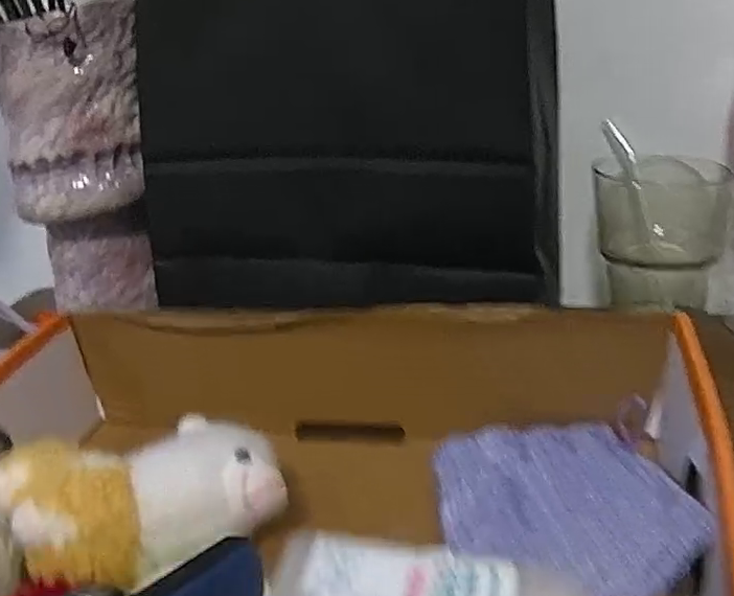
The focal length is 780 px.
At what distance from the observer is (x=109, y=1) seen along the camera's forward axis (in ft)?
1.589

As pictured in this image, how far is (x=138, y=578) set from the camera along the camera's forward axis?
27.2 cm

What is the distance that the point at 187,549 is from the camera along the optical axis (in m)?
0.288

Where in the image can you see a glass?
[656,224]

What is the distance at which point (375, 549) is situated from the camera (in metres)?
0.207

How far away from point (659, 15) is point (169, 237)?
0.342 metres

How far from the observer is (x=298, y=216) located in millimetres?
462

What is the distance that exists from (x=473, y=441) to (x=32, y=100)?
37.3 cm

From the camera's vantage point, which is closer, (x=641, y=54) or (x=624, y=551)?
(x=624, y=551)

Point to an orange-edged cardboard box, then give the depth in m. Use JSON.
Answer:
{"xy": [708, 404], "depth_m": 0.257}

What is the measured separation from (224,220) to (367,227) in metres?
0.096

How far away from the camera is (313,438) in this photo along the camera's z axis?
1.317ft

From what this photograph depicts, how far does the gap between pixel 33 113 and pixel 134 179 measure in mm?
88

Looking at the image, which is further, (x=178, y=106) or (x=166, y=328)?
(x=178, y=106)

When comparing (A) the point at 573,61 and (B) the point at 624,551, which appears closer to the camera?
(B) the point at 624,551

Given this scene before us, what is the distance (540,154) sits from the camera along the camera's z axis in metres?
0.400

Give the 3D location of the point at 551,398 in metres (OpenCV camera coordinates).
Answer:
(0.086, 0.047, 0.357)

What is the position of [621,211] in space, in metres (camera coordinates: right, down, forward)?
(0.146, -0.052, 0.434)

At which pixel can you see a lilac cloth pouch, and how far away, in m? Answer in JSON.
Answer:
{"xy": [570, 504], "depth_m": 0.300}

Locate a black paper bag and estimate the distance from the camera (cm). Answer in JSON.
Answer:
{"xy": [342, 48], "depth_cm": 41.7}

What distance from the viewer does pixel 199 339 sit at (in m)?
0.399
